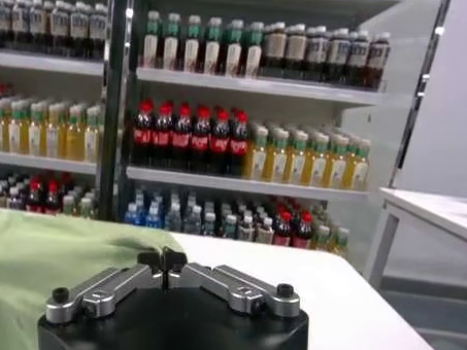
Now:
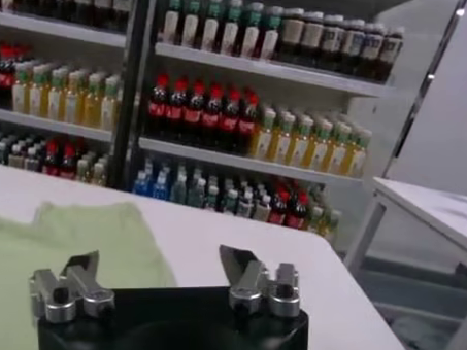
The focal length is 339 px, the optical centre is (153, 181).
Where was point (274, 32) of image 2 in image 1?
[257, 48]
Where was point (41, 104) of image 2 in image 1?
[21, 140]
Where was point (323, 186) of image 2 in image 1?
[325, 204]
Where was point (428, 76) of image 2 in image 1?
[422, 77]
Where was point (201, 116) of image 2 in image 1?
[190, 140]
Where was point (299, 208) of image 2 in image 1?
[304, 228]
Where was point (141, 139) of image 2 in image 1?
[129, 169]
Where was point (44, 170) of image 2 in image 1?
[28, 209]
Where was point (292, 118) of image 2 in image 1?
[285, 134]
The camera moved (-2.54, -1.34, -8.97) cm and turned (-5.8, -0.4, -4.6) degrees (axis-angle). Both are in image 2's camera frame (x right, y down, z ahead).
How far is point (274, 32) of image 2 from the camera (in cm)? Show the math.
In image 1: (257, 48)
Lens distortion: small
Without the rotation = (257, 48) rotated by (5.8, 0.4, 4.6) degrees = (277, 16)
Disparity in y = 16 - 32 = -16 px
Pixels from centre = 16 - 181 = -165 px
Depth = (focal length × move down - pixels from centre × move ahead) / disparity = (339 × (-1.34) - (-165) × (-8.97)) / (-16) = (-454.26 - 1480.05) / (-16) = -1934.31 / (-16) = 120.9 cm
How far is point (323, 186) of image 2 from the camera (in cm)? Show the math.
In image 1: (325, 204)
Lens distortion: small
Without the rotation = (325, 204) rotated by (5.8, 0.4, 4.6) degrees = (326, 184)
Disparity in x = 326 - 323 = 3 px, too small to triangulate
Estimated depth ≈ 161.2 cm
